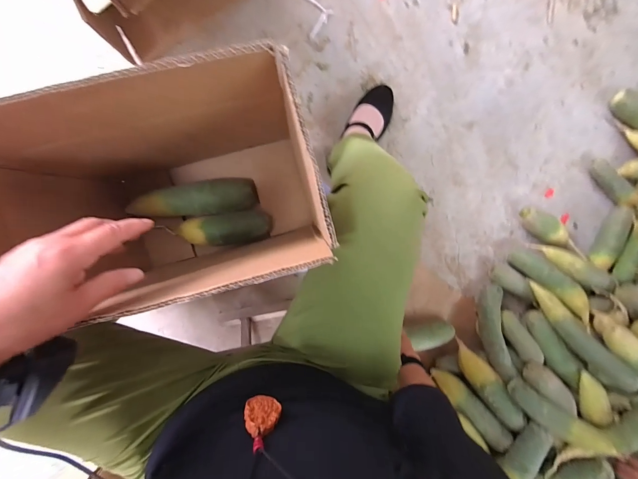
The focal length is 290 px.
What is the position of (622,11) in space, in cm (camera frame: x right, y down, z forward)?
(77.9, -58.5, 75.8)

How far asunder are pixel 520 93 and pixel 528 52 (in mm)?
99

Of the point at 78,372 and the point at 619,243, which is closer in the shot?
the point at 78,372

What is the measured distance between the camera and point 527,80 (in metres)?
0.74

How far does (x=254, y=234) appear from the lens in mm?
563

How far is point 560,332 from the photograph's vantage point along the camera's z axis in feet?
2.28

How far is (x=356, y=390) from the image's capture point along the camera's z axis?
1.301 ft

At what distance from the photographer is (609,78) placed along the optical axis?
745 millimetres

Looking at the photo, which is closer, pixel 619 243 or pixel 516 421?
pixel 516 421

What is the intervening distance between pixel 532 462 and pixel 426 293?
1.302ft

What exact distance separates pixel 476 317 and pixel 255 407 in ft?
2.22

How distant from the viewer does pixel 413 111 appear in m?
0.73

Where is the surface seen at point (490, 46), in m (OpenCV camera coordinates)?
(0.422, -0.473, 0.726)

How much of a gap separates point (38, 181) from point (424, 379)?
65.2 cm

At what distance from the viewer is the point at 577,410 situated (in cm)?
66.6

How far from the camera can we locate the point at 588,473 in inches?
24.37

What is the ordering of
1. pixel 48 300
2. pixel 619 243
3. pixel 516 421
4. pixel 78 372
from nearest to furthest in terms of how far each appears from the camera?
1. pixel 48 300
2. pixel 78 372
3. pixel 516 421
4. pixel 619 243

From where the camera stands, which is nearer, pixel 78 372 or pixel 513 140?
pixel 78 372

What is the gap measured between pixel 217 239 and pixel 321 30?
0.54 m

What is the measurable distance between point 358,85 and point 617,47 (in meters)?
0.67

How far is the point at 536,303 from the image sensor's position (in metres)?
0.73

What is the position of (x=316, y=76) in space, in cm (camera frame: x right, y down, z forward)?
(-0.6, -38.8, 70.0)

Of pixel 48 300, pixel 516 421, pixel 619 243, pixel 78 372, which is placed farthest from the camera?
pixel 619 243
